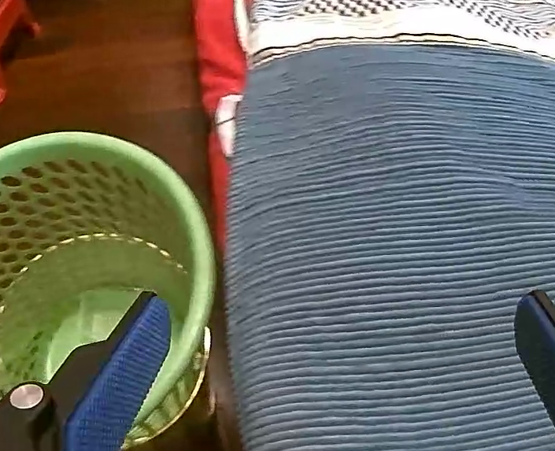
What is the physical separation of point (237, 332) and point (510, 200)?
15.5cm

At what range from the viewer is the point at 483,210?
0.752 feet

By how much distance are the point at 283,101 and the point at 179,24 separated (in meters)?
1.051

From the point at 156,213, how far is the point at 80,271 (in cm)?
17.4

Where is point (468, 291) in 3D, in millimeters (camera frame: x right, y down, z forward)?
(84, 31, 204)

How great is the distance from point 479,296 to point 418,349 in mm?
38

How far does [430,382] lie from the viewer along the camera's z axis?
0.602 ft

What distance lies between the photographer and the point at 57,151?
1.299 ft

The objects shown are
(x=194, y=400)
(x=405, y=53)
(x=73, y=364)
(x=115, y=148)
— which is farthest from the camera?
(x=194, y=400)

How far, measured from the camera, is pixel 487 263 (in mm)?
212

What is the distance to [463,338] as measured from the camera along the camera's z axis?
0.192 metres

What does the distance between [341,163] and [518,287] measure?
11.6 cm

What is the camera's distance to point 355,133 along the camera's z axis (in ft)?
0.898

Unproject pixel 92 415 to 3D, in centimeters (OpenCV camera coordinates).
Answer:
(-3.3, 3.4, 7.8)

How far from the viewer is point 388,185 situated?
0.248m

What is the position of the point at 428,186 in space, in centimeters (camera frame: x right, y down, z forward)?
(7.8, -1.9, 24.2)

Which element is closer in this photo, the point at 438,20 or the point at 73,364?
the point at 73,364

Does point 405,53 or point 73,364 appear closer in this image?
point 73,364

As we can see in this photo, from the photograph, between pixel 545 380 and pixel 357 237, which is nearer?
pixel 545 380

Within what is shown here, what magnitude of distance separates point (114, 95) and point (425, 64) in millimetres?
902

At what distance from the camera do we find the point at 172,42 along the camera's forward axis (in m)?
1.174

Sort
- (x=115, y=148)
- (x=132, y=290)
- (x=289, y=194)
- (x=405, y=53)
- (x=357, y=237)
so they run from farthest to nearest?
(x=132, y=290) > (x=115, y=148) > (x=405, y=53) > (x=289, y=194) > (x=357, y=237)

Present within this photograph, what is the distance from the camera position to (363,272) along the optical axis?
22.0cm
